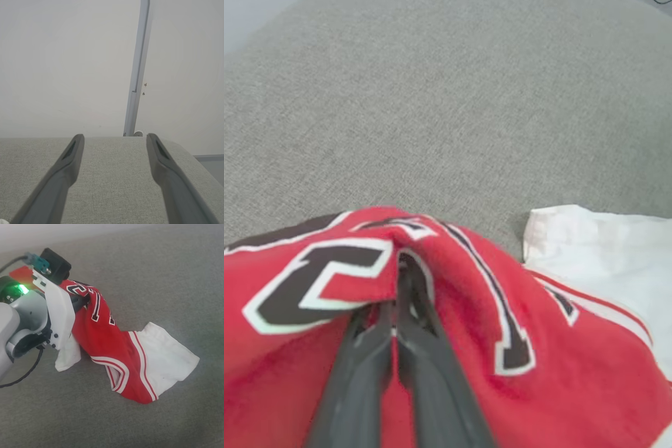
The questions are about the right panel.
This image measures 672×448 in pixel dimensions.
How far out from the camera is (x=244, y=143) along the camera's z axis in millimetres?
244

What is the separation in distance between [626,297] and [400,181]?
15.7 cm

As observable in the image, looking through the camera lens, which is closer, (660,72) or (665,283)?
(665,283)

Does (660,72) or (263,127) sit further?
(660,72)

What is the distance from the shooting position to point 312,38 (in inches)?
12.41

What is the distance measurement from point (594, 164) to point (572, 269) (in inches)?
4.20

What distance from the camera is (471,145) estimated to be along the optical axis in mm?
289

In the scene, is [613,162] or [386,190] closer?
[386,190]

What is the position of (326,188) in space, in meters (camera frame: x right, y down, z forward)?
(-0.078, -0.023, 0.238)

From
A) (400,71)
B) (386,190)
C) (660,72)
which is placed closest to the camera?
(386,190)

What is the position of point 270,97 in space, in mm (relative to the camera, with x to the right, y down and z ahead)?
(-133, -96, 272)

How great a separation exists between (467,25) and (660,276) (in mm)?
271

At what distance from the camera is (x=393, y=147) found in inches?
10.59

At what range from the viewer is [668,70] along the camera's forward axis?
1.311ft

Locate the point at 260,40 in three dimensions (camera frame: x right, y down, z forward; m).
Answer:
(-0.159, -0.157, 0.304)

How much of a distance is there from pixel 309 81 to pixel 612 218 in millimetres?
248

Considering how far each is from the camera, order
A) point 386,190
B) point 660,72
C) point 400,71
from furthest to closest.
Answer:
point 660,72
point 400,71
point 386,190

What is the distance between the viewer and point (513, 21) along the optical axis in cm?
38.2

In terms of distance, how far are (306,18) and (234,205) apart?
0.21 meters

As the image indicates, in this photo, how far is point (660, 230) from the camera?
0.29 meters

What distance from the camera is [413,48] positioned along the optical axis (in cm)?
33.3

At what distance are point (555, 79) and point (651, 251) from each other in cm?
17.0

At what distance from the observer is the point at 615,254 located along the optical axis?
26.7cm
